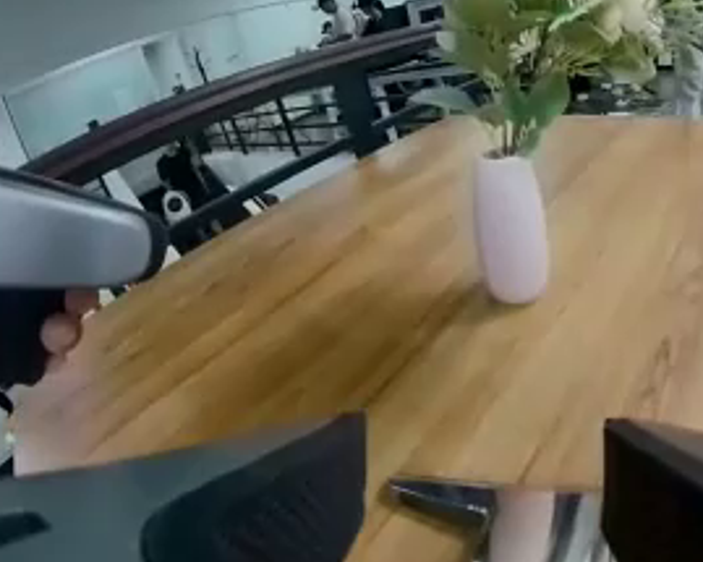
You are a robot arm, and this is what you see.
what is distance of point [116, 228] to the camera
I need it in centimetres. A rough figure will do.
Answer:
12 cm.
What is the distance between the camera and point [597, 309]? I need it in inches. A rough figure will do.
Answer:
10 in.
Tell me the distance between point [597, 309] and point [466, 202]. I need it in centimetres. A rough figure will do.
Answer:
26 cm.
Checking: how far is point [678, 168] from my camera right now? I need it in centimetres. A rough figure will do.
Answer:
37 cm.
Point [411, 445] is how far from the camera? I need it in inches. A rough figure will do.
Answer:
10 in.
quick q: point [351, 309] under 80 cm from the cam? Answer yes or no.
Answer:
Yes.
